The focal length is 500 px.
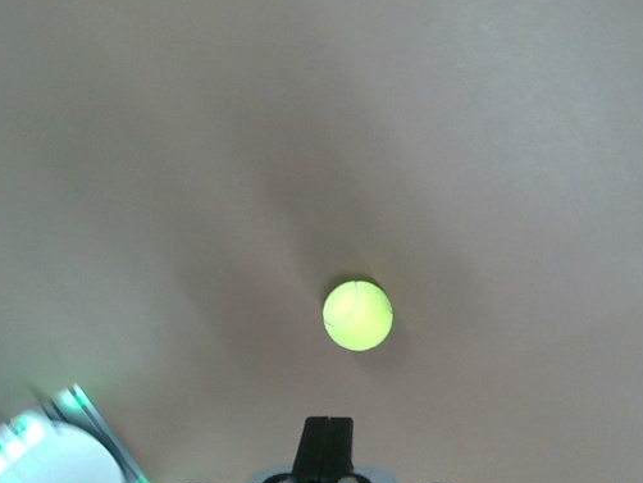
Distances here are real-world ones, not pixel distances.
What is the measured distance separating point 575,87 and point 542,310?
0.21 m

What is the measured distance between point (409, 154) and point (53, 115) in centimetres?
36.4

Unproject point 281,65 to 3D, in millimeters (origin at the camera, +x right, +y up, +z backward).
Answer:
(-37, 164, -473)

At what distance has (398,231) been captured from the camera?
0.49 m

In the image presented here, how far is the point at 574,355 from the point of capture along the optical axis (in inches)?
19.11

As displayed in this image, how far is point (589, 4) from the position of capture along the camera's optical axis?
1.324 ft

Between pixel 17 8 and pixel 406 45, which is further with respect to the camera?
pixel 17 8

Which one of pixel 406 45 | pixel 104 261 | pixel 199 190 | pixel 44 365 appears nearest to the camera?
pixel 406 45

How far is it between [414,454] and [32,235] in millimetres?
493

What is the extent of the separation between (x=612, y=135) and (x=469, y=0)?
174mm

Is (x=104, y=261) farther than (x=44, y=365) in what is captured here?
No

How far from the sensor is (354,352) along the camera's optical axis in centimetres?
53.7

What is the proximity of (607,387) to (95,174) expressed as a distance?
22.76 inches

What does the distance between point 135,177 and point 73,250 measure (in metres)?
0.12

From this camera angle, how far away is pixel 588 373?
1.599ft

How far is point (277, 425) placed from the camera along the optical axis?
58.1 centimetres

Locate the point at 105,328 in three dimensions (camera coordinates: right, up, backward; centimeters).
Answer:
(-24.7, -10.1, -58.6)

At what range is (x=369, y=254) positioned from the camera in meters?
0.50

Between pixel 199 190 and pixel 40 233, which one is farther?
pixel 40 233

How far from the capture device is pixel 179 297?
557 millimetres

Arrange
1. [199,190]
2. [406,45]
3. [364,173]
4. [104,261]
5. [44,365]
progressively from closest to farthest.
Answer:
[406,45]
[364,173]
[199,190]
[104,261]
[44,365]

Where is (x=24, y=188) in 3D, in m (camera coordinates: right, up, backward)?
(-0.318, 0.056, -0.557)

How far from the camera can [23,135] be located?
1.775ft
